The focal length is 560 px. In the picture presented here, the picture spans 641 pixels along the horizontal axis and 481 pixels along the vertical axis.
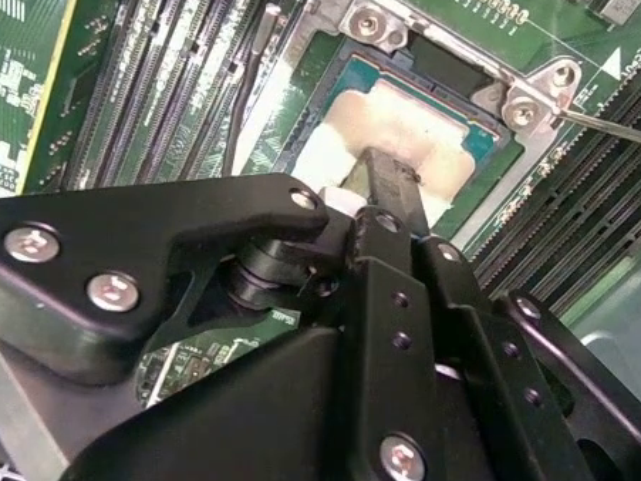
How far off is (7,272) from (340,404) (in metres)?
0.042

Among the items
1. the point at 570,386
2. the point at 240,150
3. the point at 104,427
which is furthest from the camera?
the point at 240,150

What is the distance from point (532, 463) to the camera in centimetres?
7.2

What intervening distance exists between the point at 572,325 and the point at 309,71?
124 mm

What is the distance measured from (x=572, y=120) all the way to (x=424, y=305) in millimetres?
76

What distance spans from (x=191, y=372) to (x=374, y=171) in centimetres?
11.8

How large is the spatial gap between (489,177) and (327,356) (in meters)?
0.098

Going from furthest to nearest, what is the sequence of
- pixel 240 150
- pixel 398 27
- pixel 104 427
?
1. pixel 240 150
2. pixel 398 27
3. pixel 104 427

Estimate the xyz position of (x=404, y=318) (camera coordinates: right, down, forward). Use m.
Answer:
(0.013, 0.012, 0.088)

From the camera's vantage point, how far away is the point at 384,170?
0.471 feet

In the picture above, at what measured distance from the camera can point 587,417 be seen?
0.101 meters

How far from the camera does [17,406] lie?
65 mm

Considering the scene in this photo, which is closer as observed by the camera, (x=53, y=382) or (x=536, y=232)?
(x=53, y=382)

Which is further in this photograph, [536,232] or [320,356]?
[536,232]

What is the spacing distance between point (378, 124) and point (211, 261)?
0.067 metres

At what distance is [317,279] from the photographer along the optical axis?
0.371 feet

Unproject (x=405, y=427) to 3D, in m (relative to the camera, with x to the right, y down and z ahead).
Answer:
(0.010, 0.022, 0.067)

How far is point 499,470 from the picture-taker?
7.7 cm

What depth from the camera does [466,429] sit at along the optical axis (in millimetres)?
82

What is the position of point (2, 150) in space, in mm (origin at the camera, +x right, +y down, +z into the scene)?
(-93, -26, 165)

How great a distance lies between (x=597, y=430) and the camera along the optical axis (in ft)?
0.326

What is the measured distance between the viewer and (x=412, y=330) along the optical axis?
86mm
